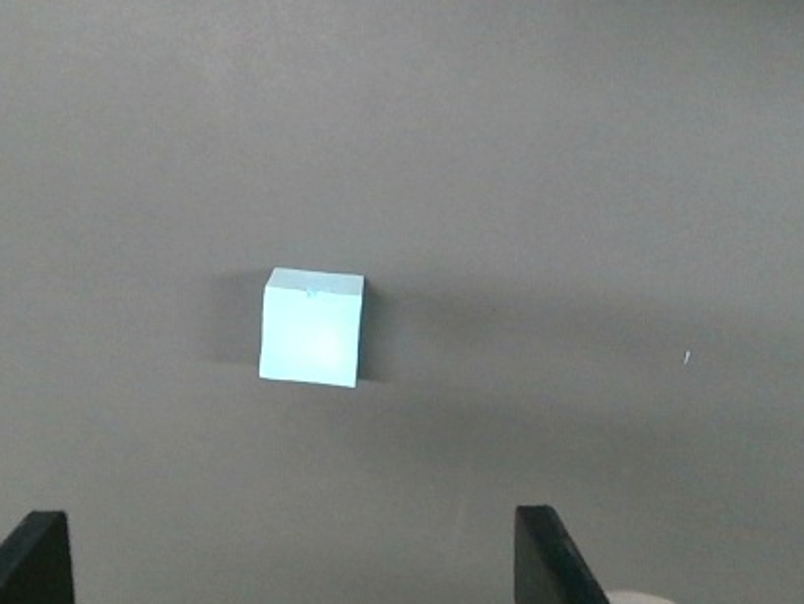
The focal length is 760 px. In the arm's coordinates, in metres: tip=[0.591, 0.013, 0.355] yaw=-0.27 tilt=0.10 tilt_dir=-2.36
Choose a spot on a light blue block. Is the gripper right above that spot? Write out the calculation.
Light blue block: pixel (309, 345)
Going straight down, the gripper lands at: (355, 268)
Offset right in the image ≈ -0.026 m
Offset up in the image ≈ -0.037 m
Image right, in the arm's axes = (cos(yaw), sin(yaw)) = (cos(-0.27), sin(-0.27)) = (0.964, -0.267)
Image up, in the arm's axes = (-sin(yaw), cos(yaw)) = (0.267, 0.964)
Move = offset right × image right + offset up × image up = -0.026 × (0.964, -0.267) + (-0.037) × (0.267, 0.964) = (-0.035, -0.029) m
Goal = tip + move = (0.591, 0.013) + (-0.035, -0.029) = (0.556, -0.016) m
Distance to move = √((-0.035)² + (-0.029)²) = 0.045 m
Lined up (within 0.02 m)? 0.045 ≥ 0.02, so no
